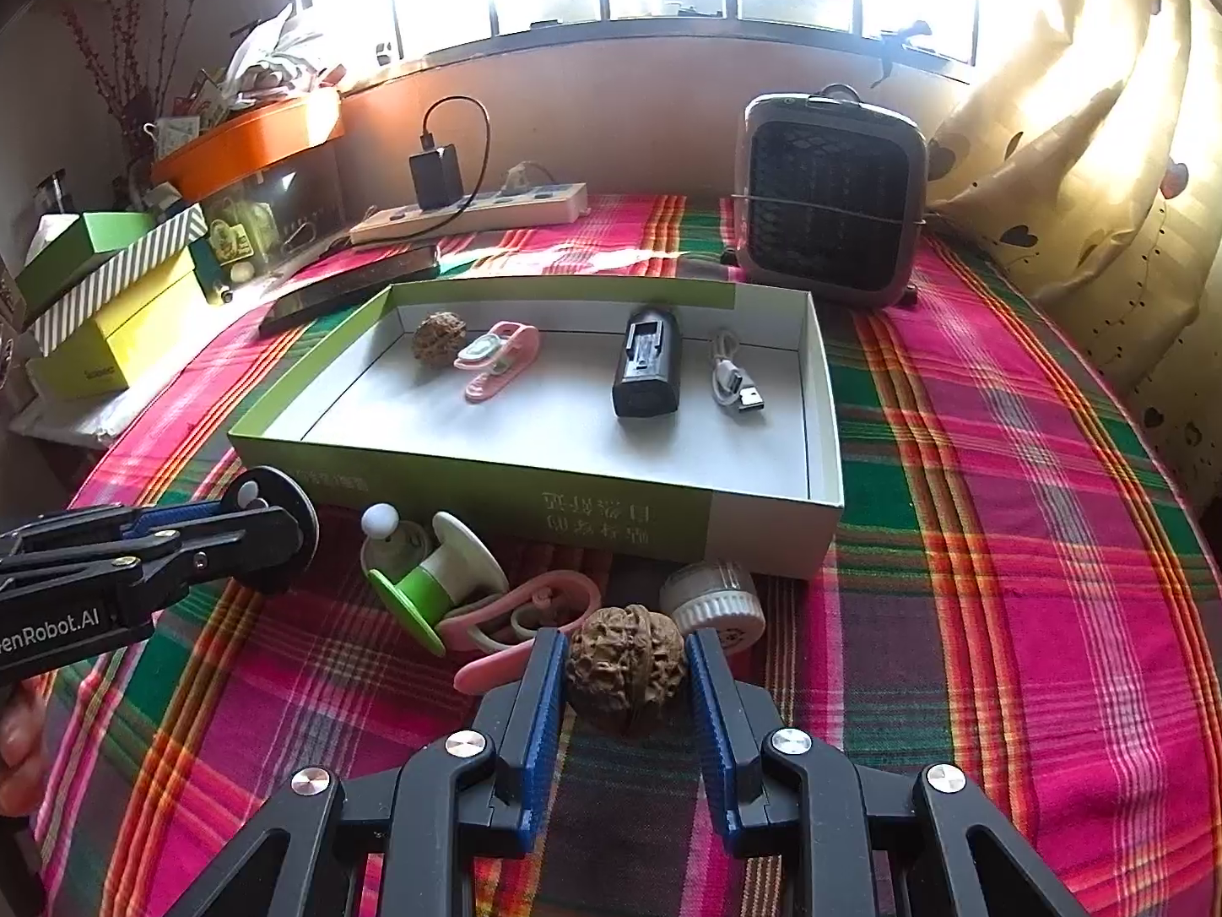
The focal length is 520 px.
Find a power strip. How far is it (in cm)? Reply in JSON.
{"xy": [556, 203], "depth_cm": 41.5}
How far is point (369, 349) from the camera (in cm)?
26.3
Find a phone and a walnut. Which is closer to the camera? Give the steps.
Phone: pixel (359, 284), depth ≈ 34.7 cm
Walnut: pixel (626, 657), depth ≈ 10.5 cm
Compare the depths: 10.5 < 34.7
Closer to the camera: walnut
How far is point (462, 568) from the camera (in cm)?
14.5
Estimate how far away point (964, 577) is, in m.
0.155
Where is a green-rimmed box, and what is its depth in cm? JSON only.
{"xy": [345, 409], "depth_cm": 23.9}
